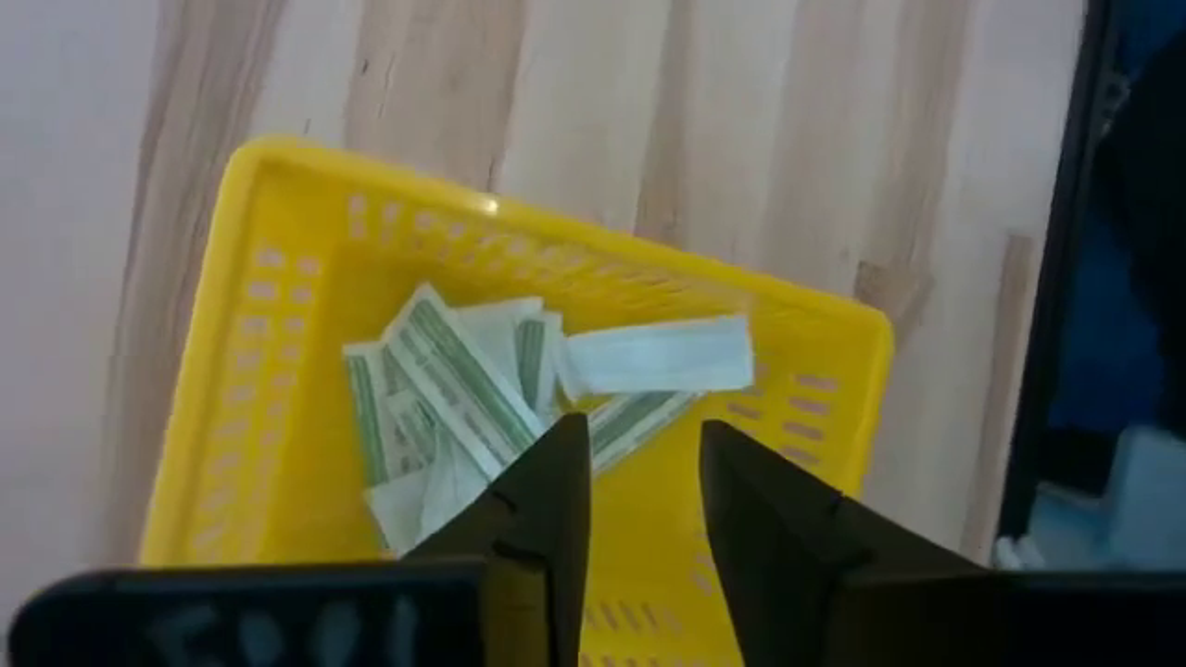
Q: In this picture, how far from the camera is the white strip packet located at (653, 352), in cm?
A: around 16.5 cm
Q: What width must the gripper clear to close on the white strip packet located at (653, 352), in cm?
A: around 2.0 cm
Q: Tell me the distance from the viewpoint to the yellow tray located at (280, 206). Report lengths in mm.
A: around 114 mm
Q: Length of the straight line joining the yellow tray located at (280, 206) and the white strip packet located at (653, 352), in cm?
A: around 9.6 cm
